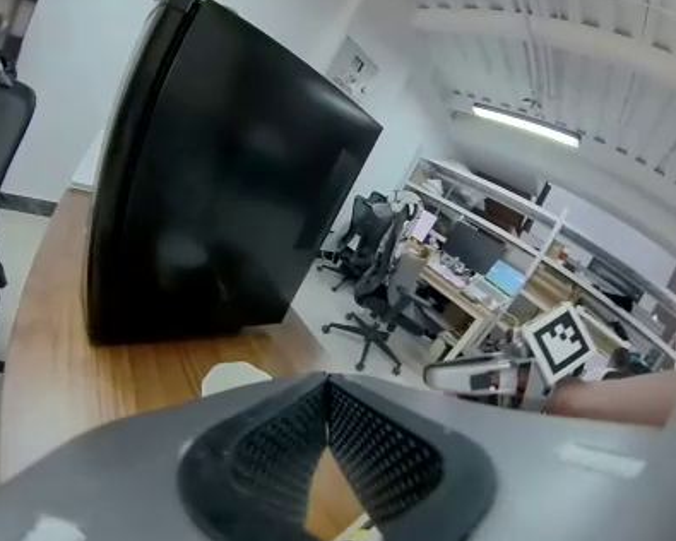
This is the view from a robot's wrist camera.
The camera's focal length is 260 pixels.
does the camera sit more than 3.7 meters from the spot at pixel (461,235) no
